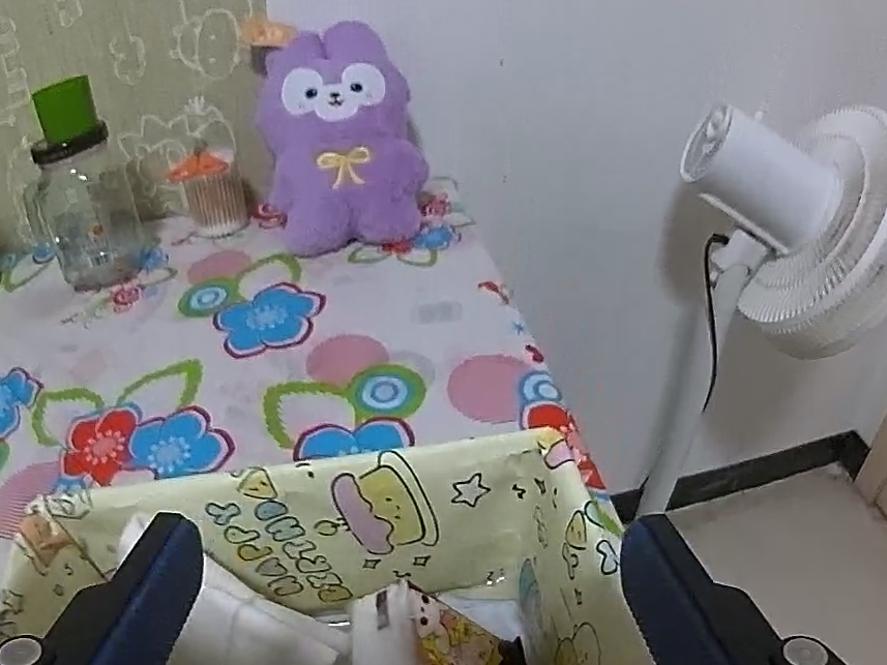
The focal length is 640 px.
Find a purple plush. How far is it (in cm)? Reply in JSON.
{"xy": [331, 114], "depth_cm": 50.5}
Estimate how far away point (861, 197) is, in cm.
48.3
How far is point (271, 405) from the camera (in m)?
0.382
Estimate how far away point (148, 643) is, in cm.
8.3
